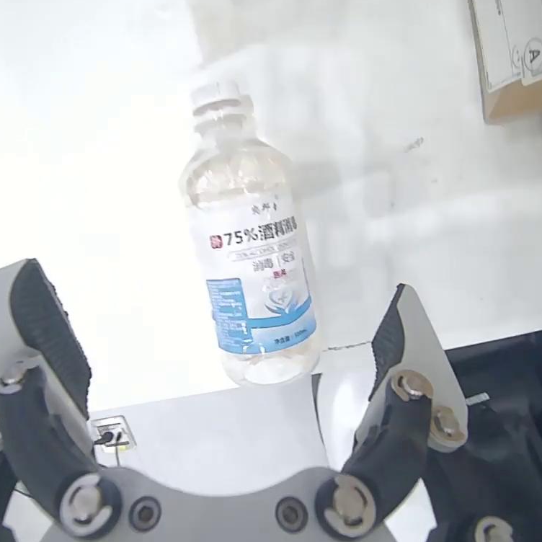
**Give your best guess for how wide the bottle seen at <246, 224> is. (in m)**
0.063 m

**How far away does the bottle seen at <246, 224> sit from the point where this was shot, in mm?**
184 mm

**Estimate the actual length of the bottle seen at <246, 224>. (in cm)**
17.3 cm

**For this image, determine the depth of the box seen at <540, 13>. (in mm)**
137 mm

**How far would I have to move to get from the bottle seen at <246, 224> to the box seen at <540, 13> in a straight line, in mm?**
163 mm

